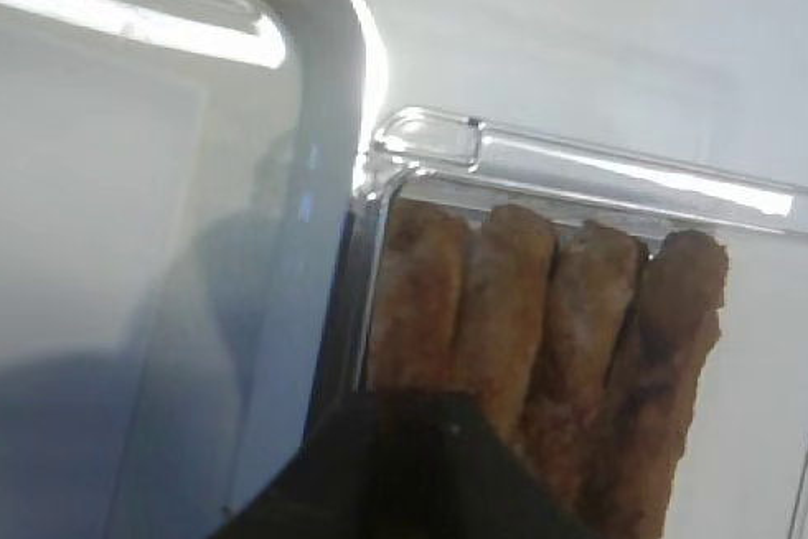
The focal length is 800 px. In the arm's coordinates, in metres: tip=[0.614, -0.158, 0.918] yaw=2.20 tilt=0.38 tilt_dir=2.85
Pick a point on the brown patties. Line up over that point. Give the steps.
Brown patties: pixel (551, 314)
Spot straight below the gripper: (316, 358)
Error right in the image ≈ 0.041 m
Error up in the image ≈ 0.014 m
Image right, in the arm's axes = (cos(yaw), sin(yaw)) = (cos(2.20), sin(2.20)) = (-0.589, 0.808)
Image up, in the arm's axes = (-sin(yaw), cos(yaw)) = (-0.808, -0.589)
Move = error right × image right + error up × image up = 0.041 × (-0.589, 0.808) + 0.014 × (-0.808, -0.589) = (-0.035, 0.025) m
New position = tip + move = (0.614, -0.158) + (-0.035, 0.025) = (0.579, -0.133) m
Distance to move = √((-0.035)² + 0.025²) = 0.043 m
Lined up already (within 0.02 m)? 0.043 ≥ 0.02, so no
